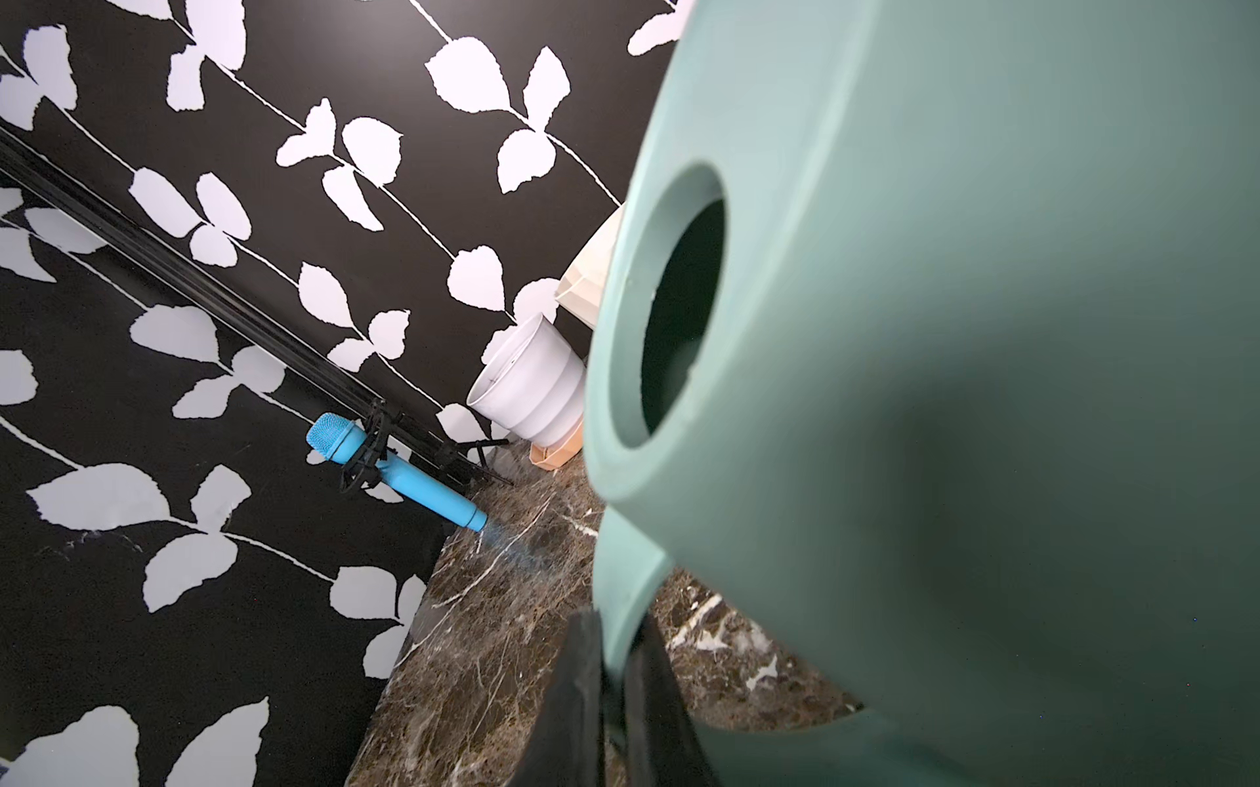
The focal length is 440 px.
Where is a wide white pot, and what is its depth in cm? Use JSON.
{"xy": [527, 391], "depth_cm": 46.5}
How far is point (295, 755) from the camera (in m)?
0.47
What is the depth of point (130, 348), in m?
0.58
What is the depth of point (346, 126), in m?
0.59
